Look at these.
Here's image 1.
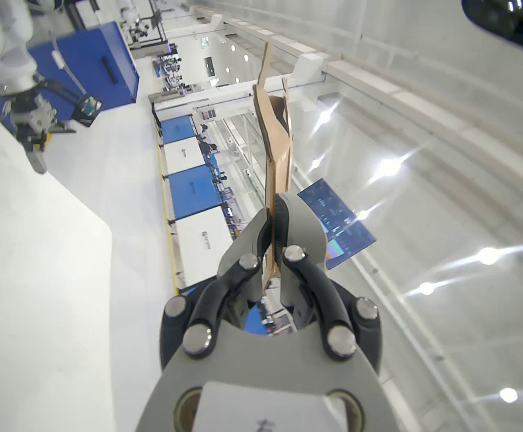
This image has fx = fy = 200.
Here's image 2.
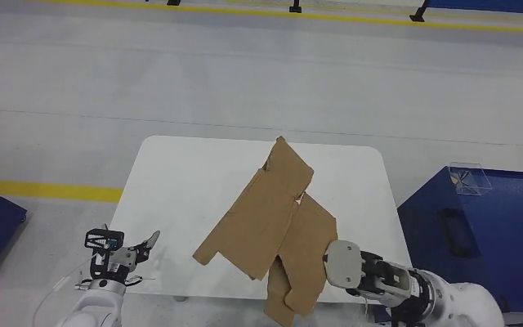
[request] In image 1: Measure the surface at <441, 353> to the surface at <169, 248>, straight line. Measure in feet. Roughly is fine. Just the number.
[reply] 18
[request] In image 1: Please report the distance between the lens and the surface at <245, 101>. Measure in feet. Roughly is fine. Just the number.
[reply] 19
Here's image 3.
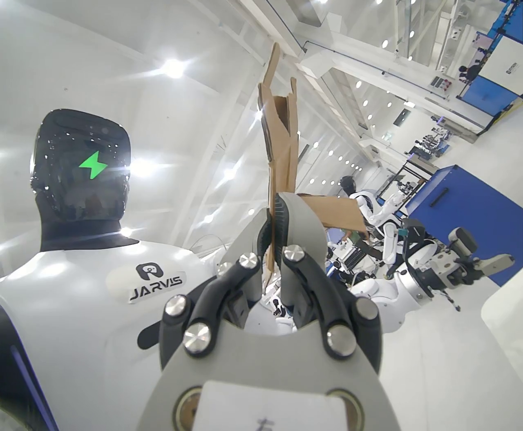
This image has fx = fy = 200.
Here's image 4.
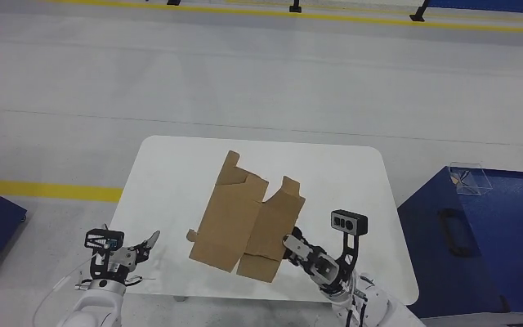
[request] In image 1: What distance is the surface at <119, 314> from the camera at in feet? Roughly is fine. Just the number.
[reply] 5
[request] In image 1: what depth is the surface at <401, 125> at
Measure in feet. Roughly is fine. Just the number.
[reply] 12
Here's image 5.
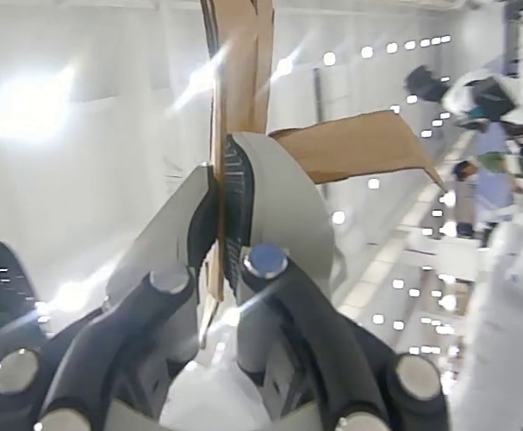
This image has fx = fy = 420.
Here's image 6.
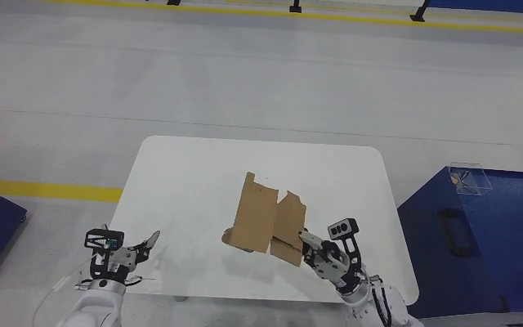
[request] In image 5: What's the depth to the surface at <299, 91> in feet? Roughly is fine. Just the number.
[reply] 21
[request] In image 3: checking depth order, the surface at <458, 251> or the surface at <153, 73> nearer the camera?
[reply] surface at <458, 251>
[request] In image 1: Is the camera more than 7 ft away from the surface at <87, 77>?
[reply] Nope.
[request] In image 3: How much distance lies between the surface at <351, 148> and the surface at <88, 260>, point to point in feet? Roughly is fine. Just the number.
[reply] 27
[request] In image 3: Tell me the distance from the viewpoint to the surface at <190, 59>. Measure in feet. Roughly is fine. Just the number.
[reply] 11
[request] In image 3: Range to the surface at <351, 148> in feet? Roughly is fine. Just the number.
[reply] 24
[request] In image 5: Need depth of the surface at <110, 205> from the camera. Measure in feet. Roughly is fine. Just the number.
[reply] 15
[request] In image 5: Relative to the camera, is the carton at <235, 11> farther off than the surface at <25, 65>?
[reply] Nope.
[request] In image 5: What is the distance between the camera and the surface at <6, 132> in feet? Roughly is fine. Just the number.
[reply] 12
